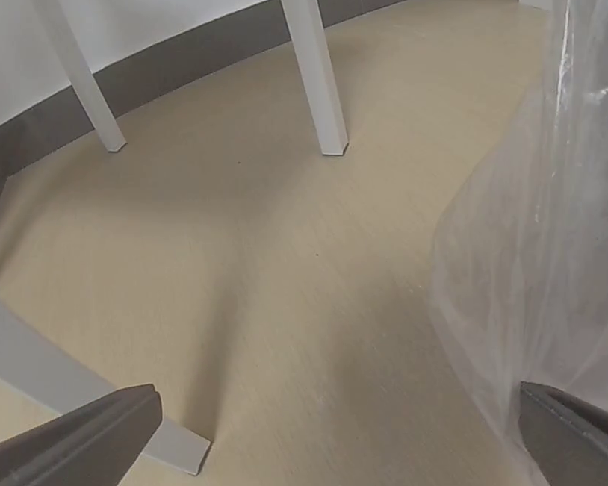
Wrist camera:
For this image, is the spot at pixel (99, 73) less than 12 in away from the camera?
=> no
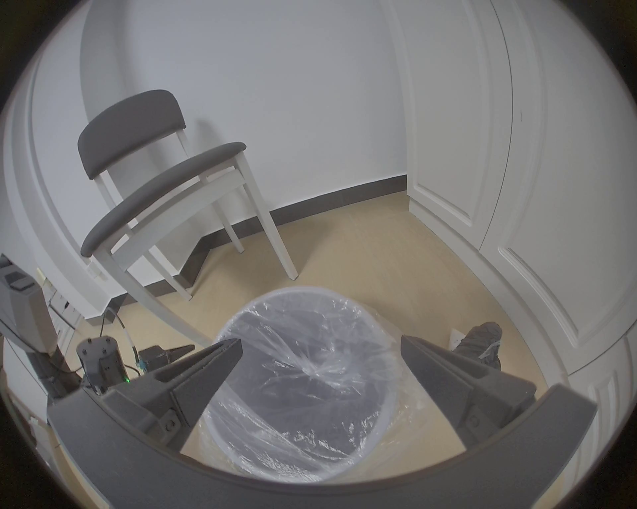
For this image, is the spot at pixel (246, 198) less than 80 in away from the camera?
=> yes
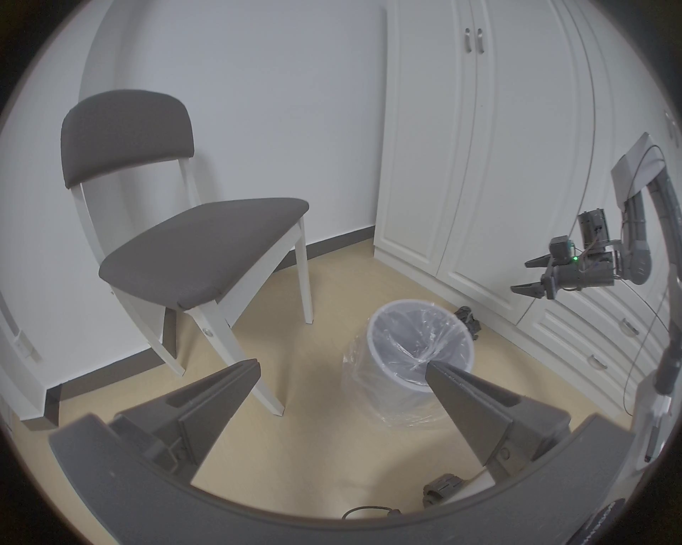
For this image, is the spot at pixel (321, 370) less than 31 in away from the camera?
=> yes
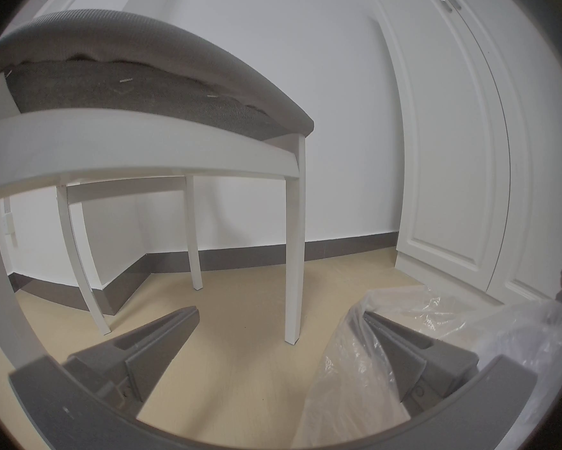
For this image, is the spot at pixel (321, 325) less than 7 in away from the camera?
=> no
